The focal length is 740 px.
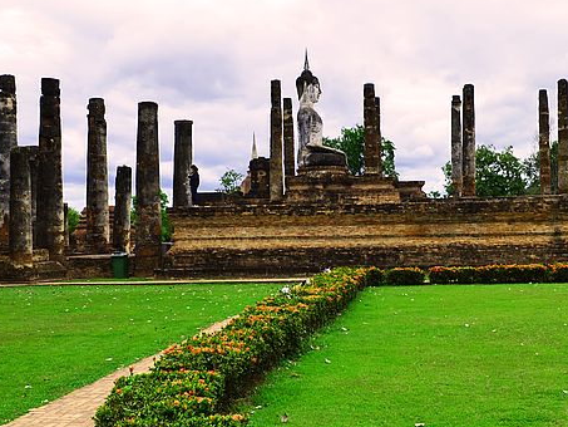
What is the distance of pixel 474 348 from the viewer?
8.62 metres

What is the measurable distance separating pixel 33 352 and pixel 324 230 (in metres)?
15.6

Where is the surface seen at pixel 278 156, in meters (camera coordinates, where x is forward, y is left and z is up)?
(33.94, 0.20, 2.55)

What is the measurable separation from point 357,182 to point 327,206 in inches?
209

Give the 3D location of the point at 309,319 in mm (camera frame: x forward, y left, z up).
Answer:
(9903, -341, -1436)

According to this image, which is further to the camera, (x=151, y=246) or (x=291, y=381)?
(x=151, y=246)

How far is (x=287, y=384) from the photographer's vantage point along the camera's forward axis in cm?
709

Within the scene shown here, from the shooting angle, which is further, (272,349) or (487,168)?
(487,168)

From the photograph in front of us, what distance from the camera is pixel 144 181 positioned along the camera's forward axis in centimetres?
2832

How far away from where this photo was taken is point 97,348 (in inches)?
385

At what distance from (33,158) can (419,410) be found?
28.4 meters

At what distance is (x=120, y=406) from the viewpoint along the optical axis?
5.24m

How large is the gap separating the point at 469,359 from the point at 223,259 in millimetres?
16824

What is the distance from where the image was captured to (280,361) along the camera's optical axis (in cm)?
823

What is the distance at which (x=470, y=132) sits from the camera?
111ft

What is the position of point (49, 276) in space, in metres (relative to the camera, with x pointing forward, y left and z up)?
(25.50, 7.96, -2.19)

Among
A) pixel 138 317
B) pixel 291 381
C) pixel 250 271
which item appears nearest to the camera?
pixel 291 381

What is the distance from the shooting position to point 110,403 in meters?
5.32

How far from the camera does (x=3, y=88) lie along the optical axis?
99.4ft

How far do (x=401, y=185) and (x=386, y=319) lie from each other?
23983mm

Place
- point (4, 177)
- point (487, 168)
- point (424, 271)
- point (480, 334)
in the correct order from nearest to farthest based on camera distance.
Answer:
1. point (480, 334)
2. point (424, 271)
3. point (4, 177)
4. point (487, 168)

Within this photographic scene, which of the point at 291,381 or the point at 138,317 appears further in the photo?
the point at 138,317

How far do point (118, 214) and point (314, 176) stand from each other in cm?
1052
